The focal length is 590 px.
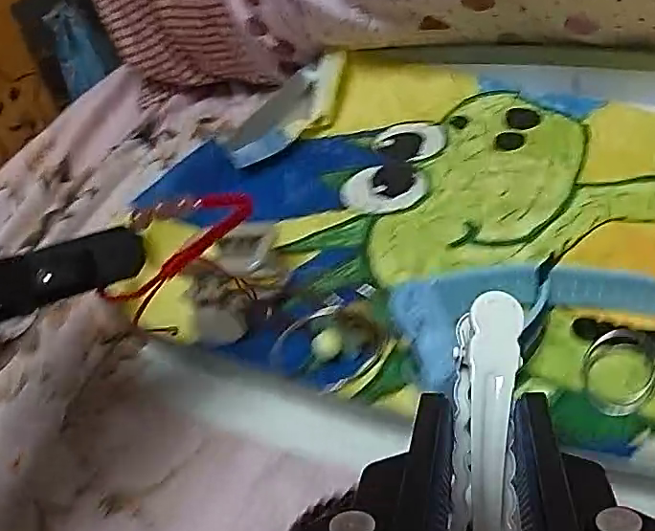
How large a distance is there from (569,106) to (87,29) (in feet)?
5.42

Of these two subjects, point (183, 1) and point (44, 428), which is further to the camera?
point (183, 1)

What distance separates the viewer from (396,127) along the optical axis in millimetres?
378

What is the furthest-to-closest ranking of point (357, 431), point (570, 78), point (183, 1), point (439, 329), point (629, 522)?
point (183, 1) > point (570, 78) > point (357, 431) > point (439, 329) > point (629, 522)

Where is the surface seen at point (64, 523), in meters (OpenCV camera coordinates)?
(-0.133, 0.119, 0.244)

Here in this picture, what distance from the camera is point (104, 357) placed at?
318mm

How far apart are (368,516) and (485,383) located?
0.05 m

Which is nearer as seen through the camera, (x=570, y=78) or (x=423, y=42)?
(x=570, y=78)

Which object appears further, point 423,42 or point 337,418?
point 423,42

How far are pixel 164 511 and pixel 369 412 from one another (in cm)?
10.3

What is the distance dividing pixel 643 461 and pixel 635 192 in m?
0.16

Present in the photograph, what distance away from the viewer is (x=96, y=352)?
0.32 meters

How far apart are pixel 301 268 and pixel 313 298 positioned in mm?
27

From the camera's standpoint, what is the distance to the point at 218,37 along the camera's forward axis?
1.464 ft

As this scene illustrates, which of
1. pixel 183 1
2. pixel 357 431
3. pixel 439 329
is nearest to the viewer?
pixel 439 329

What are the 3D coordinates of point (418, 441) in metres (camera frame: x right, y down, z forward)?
(0.015, 0.031, 0.100)

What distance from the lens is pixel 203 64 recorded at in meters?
0.50

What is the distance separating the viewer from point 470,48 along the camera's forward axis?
0.36m

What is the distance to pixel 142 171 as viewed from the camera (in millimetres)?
476

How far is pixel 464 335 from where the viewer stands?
0.434 feet

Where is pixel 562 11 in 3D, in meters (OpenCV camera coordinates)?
(0.123, -0.142, 0.285)

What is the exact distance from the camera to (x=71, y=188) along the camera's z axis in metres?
0.46

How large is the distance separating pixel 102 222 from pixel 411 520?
1.331 ft
